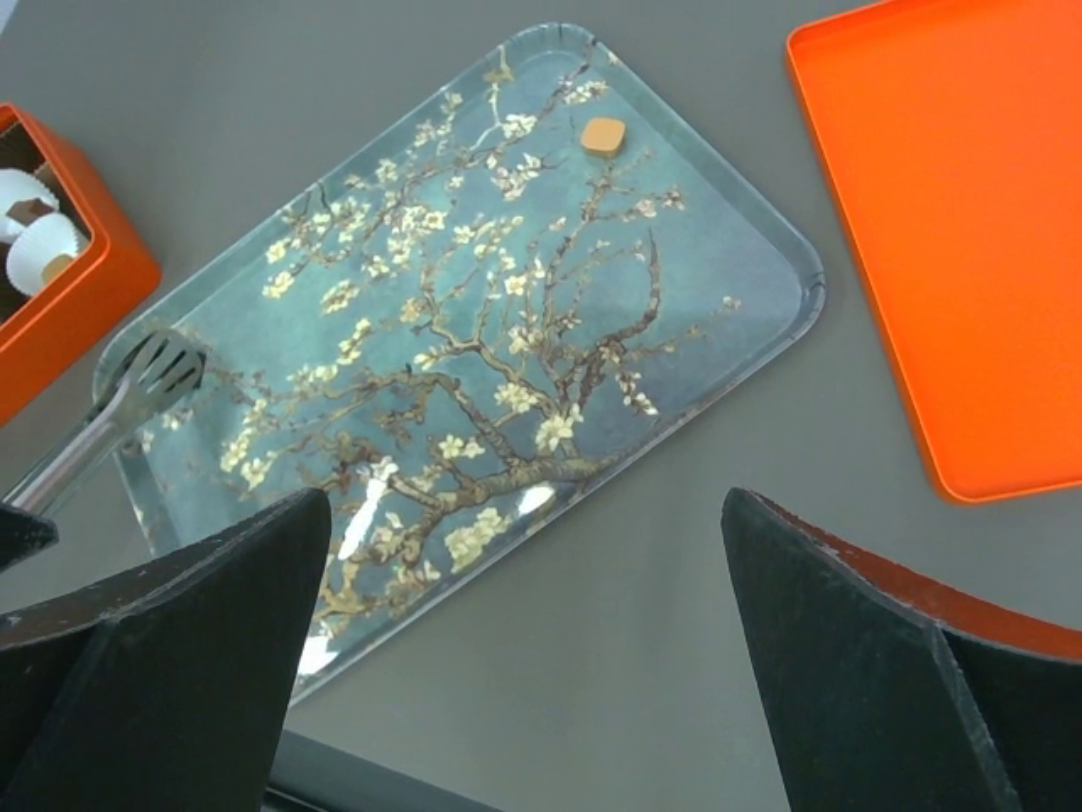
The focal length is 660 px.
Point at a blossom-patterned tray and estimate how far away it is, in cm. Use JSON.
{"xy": [475, 320], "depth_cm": 43.5}
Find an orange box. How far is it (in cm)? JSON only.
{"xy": [114, 274], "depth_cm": 48.9}
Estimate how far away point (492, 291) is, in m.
0.439
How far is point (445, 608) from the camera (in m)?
0.391
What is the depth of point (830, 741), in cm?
9.5
